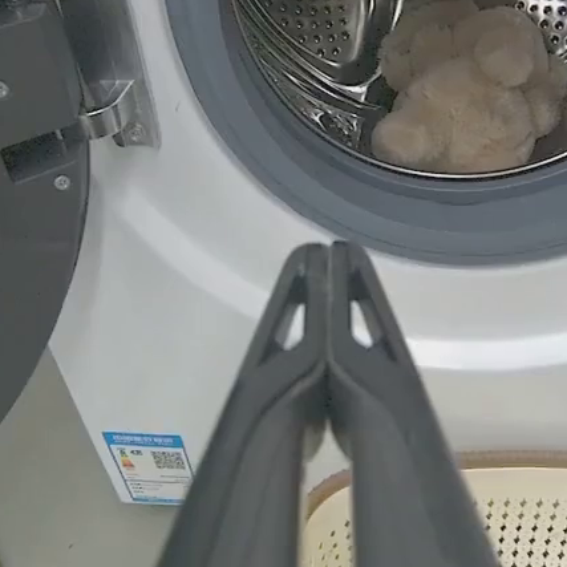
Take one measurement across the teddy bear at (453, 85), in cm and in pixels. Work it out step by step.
Real span ≈ 18.6 cm
Opposite edges: (385, 79), (565, 95)
Apparent span = √((565 − 385)² + (95 − 79)²) = 181 px
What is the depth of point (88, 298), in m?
0.443
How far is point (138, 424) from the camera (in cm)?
52.7
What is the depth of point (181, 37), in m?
0.347
